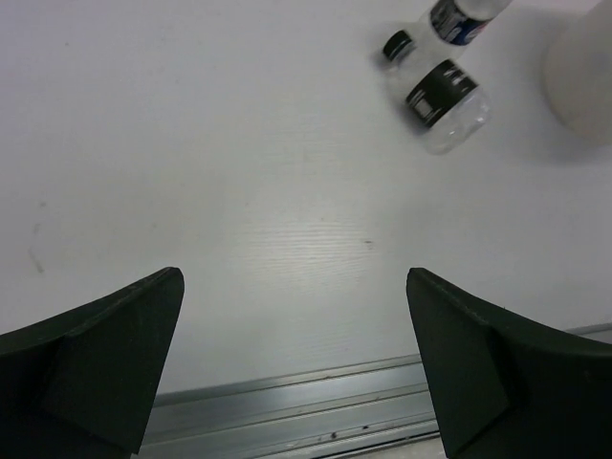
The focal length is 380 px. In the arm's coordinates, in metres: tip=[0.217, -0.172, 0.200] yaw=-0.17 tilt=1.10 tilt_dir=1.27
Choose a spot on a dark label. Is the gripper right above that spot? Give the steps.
Dark label: pixel (447, 85)
Spot straight below the gripper: (250, 296)
Offset right in the picture ~ 0.182 m
Offset up in the picture ~ 0.203 m
Picture right, in the arm's axes = (cos(yaw), sin(yaw)) = (cos(-0.17), sin(-0.17)) = (0.986, -0.169)
Picture up, in the arm's axes = (-sin(yaw), cos(yaw)) = (0.169, 0.986)
Move = offset right * picture right + offset up * picture up = 0.182 * (0.986, -0.169) + 0.203 * (0.169, 0.986) = (0.214, 0.169) m
Target = tip + move = (0.217, -0.172) + (0.214, 0.169) = (0.431, -0.003) m
Distance to move = sqrt(0.214**2 + 0.169**2) = 0.273 m
Lined up (within 0.02 m)? 0.273 >= 0.02, so no
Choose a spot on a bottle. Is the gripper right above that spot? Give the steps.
Bottle: pixel (449, 104)
Spot straight below the gripper: (250, 296)
Offset right in the picture ~ 0.188 m
Offset up in the picture ~ 0.187 m
Picture right, in the arm's axes = (cos(yaw), sin(yaw)) = (cos(-0.17), sin(-0.17)) = (0.986, -0.169)
Picture up, in the arm's axes = (-sin(yaw), cos(yaw)) = (0.169, 0.986)
Move = offset right * picture right + offset up * picture up = 0.188 * (0.986, -0.169) + 0.187 * (0.169, 0.986) = (0.217, 0.153) m
Target = tip + move = (0.217, -0.172) + (0.217, 0.153) = (0.434, -0.019) m
Distance to move = sqrt(0.217**2 + 0.153**2) = 0.266 m
Lined up (within 0.02 m)? 0.266 >= 0.02, so no
